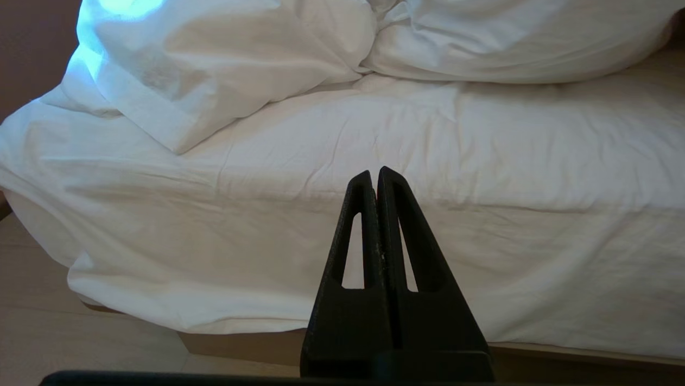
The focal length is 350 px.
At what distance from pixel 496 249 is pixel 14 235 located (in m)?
1.41

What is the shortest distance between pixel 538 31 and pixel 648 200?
242 mm

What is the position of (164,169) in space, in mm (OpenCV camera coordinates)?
(-221, -29, 438)

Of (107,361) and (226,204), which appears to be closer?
(226,204)

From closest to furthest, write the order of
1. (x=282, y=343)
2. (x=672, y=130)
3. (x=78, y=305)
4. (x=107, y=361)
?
(x=672, y=130)
(x=282, y=343)
(x=107, y=361)
(x=78, y=305)

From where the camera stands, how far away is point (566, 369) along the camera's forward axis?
0.50m

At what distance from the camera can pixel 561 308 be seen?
434mm

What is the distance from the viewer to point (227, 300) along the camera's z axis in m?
0.53

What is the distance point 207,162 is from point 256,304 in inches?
8.95

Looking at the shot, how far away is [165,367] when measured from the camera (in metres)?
0.79

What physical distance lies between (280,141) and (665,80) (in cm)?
51.4

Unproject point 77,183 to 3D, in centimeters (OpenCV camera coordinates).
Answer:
(-35.9, -1.3, 47.7)

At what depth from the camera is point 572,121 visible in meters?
0.43

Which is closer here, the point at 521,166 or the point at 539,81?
the point at 521,166

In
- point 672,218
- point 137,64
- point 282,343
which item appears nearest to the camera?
point 672,218

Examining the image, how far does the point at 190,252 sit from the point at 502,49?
52.0 cm

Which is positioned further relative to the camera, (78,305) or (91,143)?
(78,305)

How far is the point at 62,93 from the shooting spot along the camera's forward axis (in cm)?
51.1

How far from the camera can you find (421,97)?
1.657ft

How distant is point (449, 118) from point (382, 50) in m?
0.18

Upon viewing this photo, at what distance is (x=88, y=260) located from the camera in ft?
1.79

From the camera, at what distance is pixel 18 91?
49.73 inches

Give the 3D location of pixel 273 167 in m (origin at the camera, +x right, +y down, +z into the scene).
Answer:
(-0.082, -0.031, 0.421)
